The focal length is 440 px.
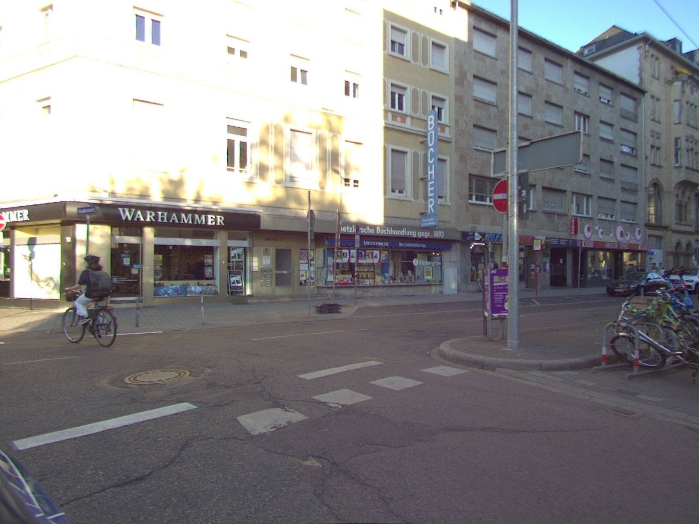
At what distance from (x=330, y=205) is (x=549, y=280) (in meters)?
17.4

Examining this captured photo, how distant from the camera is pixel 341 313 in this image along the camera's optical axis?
15386 millimetres

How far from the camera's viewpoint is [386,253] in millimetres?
21934

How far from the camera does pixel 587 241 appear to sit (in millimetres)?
31686

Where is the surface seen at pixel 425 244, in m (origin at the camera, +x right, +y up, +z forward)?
(4.08, 0.89, 23.13)

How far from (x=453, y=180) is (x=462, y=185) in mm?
749

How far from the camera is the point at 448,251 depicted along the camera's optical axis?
24.3 m

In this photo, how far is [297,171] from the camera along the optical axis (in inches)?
779

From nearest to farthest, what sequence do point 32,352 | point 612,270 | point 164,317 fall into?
point 32,352, point 164,317, point 612,270

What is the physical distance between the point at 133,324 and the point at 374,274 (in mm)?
12395

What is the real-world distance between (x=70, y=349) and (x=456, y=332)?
7.75m

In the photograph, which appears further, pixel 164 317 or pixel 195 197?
pixel 195 197

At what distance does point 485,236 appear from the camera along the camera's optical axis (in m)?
25.2

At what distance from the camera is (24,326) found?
12.7m

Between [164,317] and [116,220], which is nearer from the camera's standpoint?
[164,317]

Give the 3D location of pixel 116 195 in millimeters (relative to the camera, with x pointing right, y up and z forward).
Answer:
(-8260, 2283, 15810)

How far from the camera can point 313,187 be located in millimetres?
19989

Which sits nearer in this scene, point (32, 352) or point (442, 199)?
point (32, 352)

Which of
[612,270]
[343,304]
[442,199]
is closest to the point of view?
[343,304]

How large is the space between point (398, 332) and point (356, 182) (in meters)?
12.6

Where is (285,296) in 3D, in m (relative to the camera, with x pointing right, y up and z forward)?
(-2.93, -1.54, 20.08)

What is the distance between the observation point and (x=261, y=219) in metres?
18.2

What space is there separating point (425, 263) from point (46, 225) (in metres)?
16.7
